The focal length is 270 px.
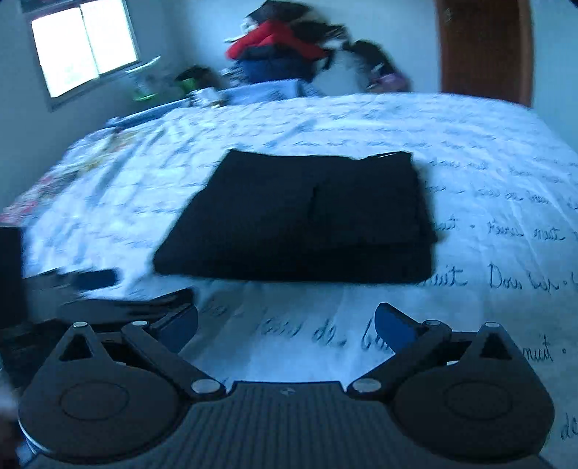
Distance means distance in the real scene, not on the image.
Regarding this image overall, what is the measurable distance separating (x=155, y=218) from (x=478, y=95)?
2.40 meters

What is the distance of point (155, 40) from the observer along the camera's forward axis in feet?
6.92

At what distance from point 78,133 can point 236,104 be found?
1.70 m

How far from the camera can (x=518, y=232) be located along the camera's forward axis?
228mm

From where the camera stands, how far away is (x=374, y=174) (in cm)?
28.7

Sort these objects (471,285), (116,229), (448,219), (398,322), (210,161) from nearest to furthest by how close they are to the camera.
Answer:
(398,322) < (471,285) < (448,219) < (116,229) < (210,161)

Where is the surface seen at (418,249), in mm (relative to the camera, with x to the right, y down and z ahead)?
(109, 12, 213)

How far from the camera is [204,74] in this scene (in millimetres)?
2374

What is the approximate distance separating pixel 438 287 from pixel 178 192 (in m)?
0.41

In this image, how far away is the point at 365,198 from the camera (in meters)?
0.26

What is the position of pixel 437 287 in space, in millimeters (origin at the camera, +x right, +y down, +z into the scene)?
(123, 43, 202)

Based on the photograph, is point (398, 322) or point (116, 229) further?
point (116, 229)

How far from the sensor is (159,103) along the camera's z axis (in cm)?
199.4

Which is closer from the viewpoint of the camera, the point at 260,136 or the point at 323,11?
the point at 260,136

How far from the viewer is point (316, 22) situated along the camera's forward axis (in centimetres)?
166.5

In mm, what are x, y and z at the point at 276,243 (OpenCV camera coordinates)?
(-11, 8, 239)

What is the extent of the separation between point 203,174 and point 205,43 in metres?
2.69

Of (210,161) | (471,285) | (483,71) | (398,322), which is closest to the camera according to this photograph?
(398,322)

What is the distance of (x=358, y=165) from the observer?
1.005 ft

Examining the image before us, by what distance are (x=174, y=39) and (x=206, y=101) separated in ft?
7.33

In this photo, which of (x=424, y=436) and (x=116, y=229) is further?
(x=116, y=229)

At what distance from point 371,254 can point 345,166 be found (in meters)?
0.13

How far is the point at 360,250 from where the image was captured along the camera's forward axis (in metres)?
0.22
